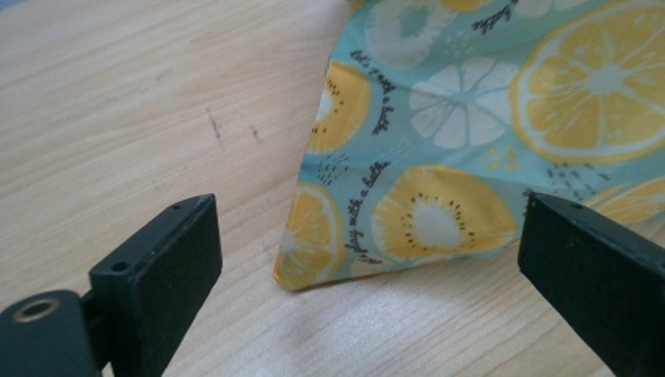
Question: Compute the depth of the spot at 394,242 in camera coordinates. (Unit: cm)
Answer: 14.0 centimeters.

Question: Compute the depth of the spot at 187,281 in camera coordinates. (Unit: cm)
Answer: 7.9 centimeters.

Question: Compute the depth of the spot at 85,267 in camera coordinates. (Unit: cm)
Answer: 17.1 centimeters.

Question: Compute the depth of the spot at 228,134 in camera coordinates. (Unit: cm)
Answer: 20.7 centimeters.

Question: Compute the depth of the spot at 258,57 in camera coordinates. (Unit: cm)
Answer: 24.3 centimeters.

Question: Compute the depth of the spot at 270,241 in camera coordinates. (Unit: cm)
Answer: 16.6 centimeters.

